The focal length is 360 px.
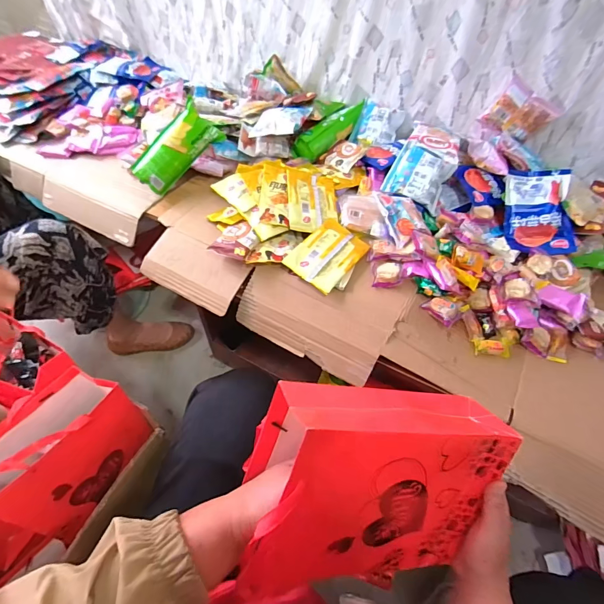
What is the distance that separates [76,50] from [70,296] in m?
0.896

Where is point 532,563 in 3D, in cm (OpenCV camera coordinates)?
(52.9, 60.0, 82.9)

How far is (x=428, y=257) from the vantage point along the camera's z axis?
637 mm

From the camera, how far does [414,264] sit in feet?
2.134

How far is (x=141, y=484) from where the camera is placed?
551 millimetres

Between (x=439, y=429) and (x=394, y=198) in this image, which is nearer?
(x=439, y=429)

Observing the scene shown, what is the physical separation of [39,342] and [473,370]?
689 mm

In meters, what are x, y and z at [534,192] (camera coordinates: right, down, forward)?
(0.455, -0.213, 0.707)

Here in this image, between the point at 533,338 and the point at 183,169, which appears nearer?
the point at 533,338

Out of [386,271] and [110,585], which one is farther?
[386,271]

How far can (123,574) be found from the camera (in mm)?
281

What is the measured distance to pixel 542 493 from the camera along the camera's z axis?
55.1cm

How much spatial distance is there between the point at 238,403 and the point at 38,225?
1.798 feet

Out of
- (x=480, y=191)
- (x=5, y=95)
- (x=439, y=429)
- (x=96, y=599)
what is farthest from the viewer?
(x=5, y=95)

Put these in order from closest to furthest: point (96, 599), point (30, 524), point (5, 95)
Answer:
point (96, 599) < point (30, 524) < point (5, 95)

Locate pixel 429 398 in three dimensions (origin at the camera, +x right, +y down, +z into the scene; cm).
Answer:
(15.7, 12.0, 44.7)

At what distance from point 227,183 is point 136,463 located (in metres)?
0.529

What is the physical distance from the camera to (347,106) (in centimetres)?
91.7

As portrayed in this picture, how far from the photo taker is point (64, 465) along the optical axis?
1.550 ft

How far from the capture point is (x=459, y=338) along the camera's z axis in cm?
62.3

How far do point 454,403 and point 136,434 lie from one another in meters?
0.486

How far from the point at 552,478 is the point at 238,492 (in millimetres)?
500

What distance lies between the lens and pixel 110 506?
517 millimetres
